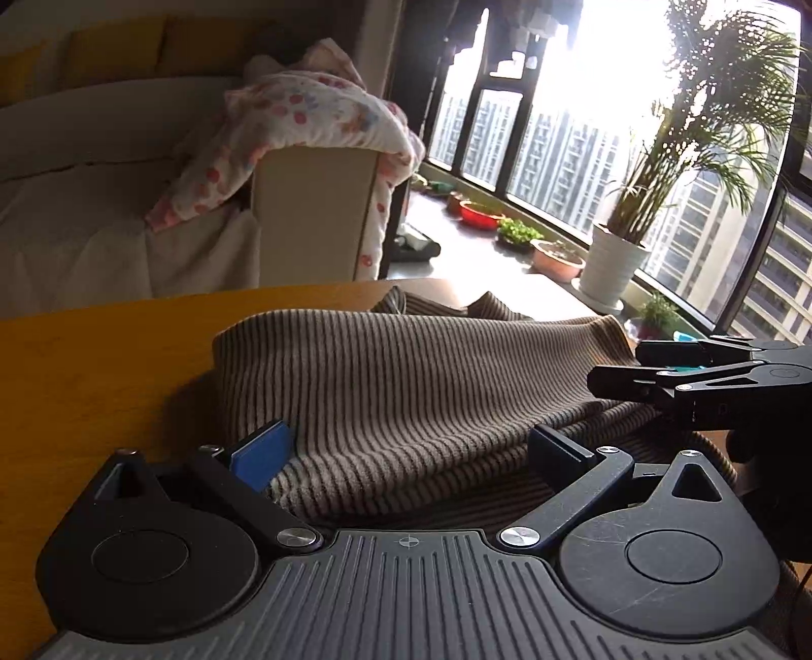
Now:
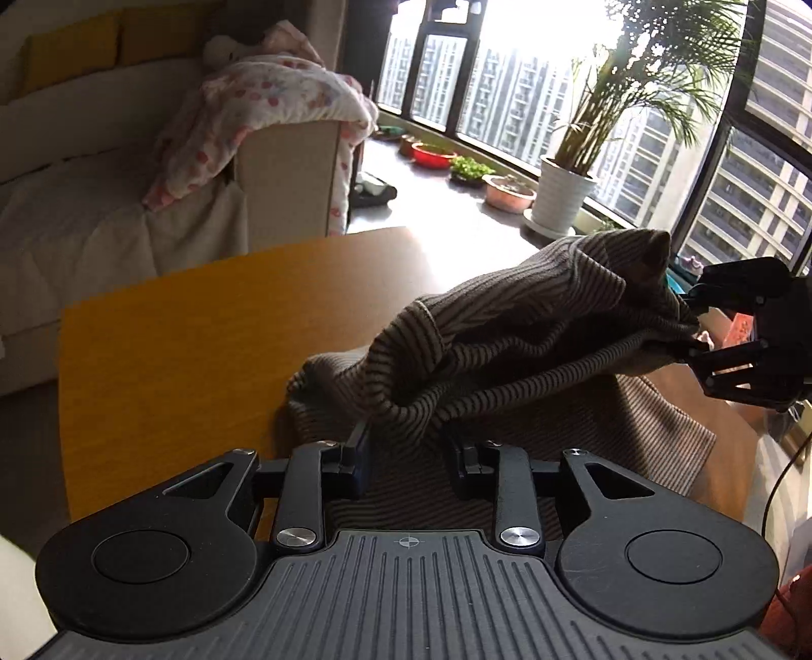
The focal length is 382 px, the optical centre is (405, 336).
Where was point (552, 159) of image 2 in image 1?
[604, 224]
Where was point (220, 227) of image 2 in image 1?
[227, 260]
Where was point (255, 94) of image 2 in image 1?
[281, 108]
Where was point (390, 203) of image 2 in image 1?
[432, 260]
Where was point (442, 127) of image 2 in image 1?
[492, 187]
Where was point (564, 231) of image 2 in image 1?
[612, 304]
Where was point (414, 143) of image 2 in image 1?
[462, 201]
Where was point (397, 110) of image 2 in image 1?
[447, 167]
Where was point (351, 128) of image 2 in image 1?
[391, 163]
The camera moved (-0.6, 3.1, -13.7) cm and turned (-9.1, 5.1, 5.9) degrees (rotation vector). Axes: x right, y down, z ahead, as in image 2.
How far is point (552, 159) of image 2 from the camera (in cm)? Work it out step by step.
Same point in image 1: (604, 224)
Lens distortion: too large to triangulate
Estimated depth ≈ 183.9 cm
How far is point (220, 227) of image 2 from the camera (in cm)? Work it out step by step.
Same point in image 1: (227, 260)
Lens distortion: too large to triangulate
Estimated depth ≈ 70.9 cm
